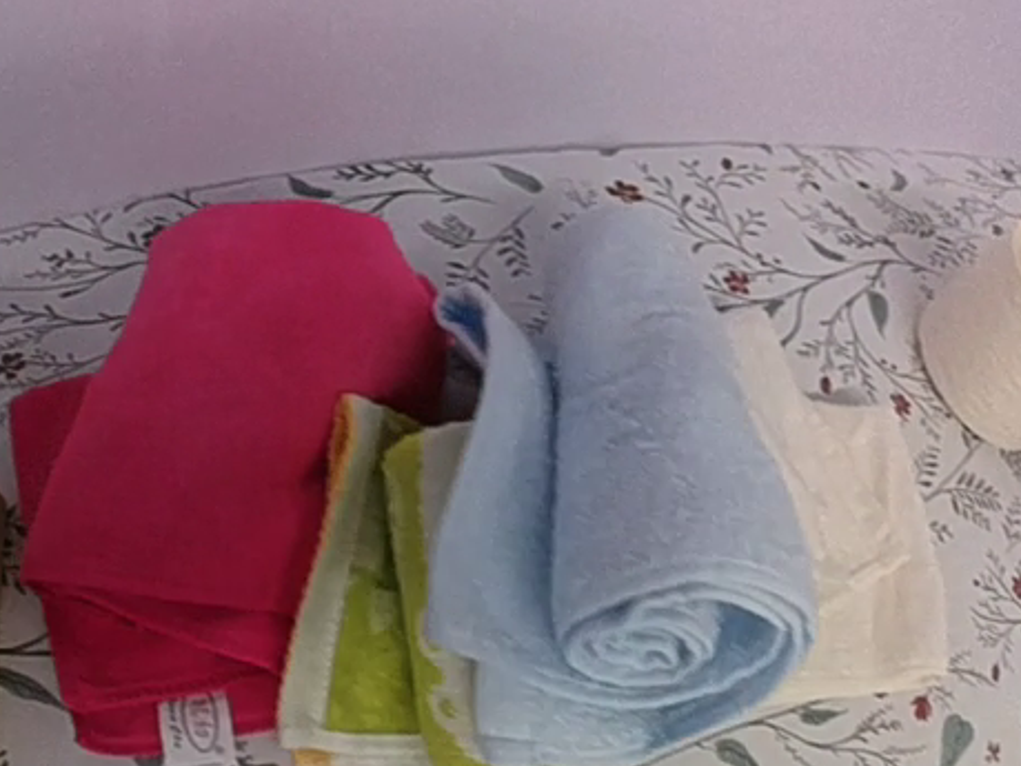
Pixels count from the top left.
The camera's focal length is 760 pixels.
Scanned at equal distance, which of the white care label @ (194, 724) or the light blue towel @ (624, 587) would fill fewer pixels of a time-of-flight sensor's image?
[A] the white care label
[B] the light blue towel
A
Sorting the image centre and the hot pink towel @ (176, 525) by x descending, which comes first, the centre or the object?
[A] the centre
[B] the object
A
If the image were mistakenly rotated 180 degrees, which side of centre would the white care label @ (194, 724) land on, left or right?
[A] left
[B] right
B
